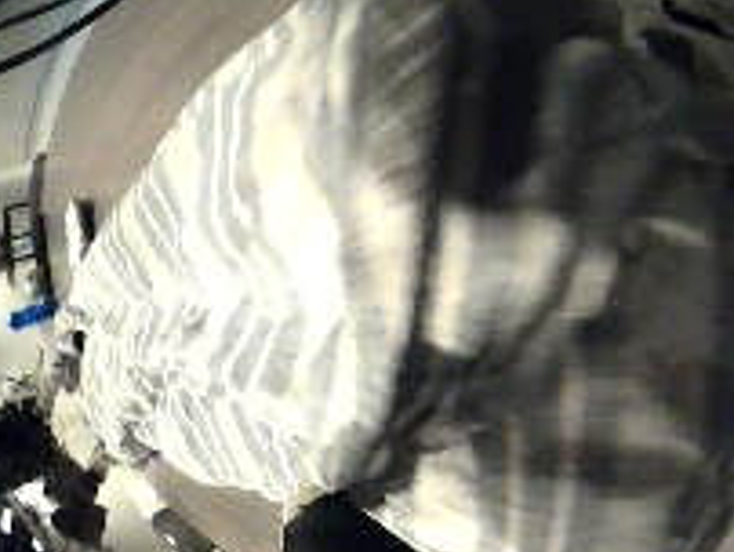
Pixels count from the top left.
| the spot at pixel <532, 463> camera range | 5 cm |
| greater camera distance (the spot at pixel <219, 532>, the spot at pixel <532, 128>) | the spot at pixel <219, 532> |
| the spot at pixel <492, 448> distance from lens | 6 cm |
| distance from camera to the spot at pixel <488, 426> | 6 cm |
| estimated depth of the spot at pixel <615, 426> | 5 cm |
